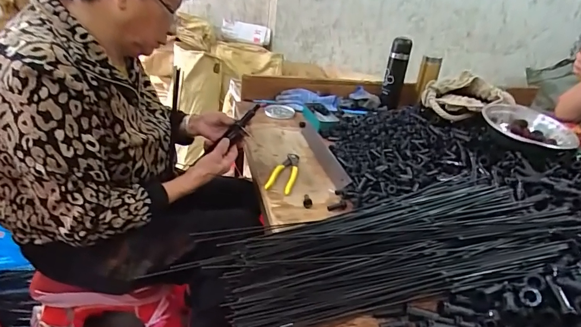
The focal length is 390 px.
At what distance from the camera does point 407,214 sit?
66.5 centimetres

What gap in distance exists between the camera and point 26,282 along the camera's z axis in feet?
4.634

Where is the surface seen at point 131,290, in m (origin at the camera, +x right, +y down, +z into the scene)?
(-0.358, 0.284, 0.870)

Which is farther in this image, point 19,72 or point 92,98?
point 92,98

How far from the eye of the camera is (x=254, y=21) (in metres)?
2.664

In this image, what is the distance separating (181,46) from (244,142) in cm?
130.7

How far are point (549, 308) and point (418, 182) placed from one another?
34.5cm

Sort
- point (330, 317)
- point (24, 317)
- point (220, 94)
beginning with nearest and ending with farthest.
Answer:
point (330, 317), point (24, 317), point (220, 94)

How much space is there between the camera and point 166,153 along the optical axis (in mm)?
865

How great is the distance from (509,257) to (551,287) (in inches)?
2.88

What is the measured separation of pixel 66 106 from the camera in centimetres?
62.6

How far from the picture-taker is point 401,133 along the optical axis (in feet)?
3.287

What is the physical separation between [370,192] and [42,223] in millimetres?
636

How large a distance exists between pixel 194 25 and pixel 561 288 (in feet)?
6.652

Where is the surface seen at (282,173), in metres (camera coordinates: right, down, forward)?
(-0.019, 0.022, 0.881)

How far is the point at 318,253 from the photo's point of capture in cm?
57.5

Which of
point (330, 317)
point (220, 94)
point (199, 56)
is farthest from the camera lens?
point (220, 94)

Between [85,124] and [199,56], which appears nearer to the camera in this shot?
[85,124]

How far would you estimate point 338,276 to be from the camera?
21.72 inches

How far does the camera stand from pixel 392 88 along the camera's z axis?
1287mm

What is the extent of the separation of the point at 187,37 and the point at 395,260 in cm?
193.5

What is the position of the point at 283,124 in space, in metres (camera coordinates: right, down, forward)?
(-0.019, -0.113, 1.112)
